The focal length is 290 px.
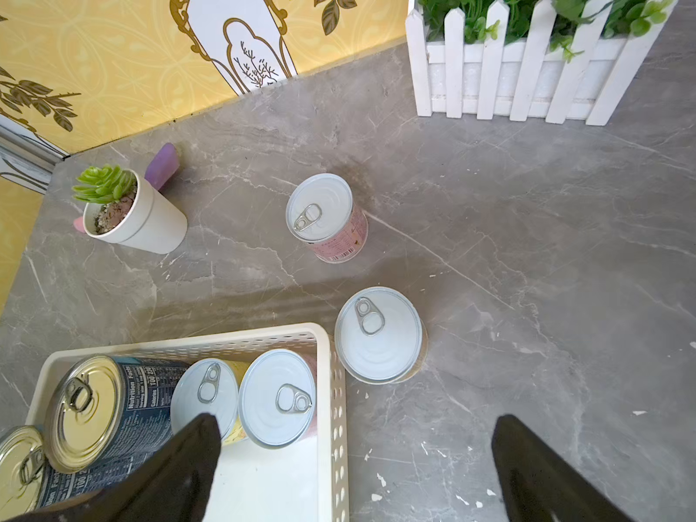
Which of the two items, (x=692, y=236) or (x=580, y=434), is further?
(x=692, y=236)

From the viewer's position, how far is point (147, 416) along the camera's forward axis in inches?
10.21

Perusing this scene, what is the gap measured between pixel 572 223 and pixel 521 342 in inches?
4.87

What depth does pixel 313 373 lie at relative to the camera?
0.26m

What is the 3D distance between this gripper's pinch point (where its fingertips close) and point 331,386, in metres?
0.15

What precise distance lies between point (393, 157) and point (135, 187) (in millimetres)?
337

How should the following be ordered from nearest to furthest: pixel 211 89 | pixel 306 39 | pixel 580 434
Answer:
pixel 580 434 → pixel 306 39 → pixel 211 89

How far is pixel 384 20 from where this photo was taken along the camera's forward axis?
0.44m

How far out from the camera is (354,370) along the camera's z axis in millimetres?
245

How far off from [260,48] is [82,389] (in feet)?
1.59

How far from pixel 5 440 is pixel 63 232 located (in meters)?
0.40

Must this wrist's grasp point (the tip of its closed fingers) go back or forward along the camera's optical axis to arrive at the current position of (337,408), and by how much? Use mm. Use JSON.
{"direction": "forward", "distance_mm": 161}

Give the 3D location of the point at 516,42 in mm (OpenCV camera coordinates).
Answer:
(155, -187, 268)

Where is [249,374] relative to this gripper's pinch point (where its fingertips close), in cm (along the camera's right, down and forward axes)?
(-9.2, 4.6, 17.5)

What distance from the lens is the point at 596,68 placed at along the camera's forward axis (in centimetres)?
26.6

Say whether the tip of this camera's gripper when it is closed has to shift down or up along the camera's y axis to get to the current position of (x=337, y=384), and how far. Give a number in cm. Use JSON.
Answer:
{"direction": "down", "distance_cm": 5.2}

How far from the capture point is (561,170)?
0.31 metres

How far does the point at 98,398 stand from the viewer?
0.836 feet

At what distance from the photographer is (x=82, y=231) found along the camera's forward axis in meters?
0.48

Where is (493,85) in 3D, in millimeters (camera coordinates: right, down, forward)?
(154, -173, 311)

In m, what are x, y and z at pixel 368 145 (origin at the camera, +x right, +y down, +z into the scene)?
(0.028, -0.145, 0.397)

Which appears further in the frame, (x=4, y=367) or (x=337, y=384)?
(x=4, y=367)

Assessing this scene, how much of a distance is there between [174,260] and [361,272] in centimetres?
28.9

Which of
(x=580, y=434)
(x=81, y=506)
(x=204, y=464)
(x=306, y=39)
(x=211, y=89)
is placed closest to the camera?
(x=204, y=464)

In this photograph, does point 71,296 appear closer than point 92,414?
No

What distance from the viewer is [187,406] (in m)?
0.28

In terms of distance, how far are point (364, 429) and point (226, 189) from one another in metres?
0.36
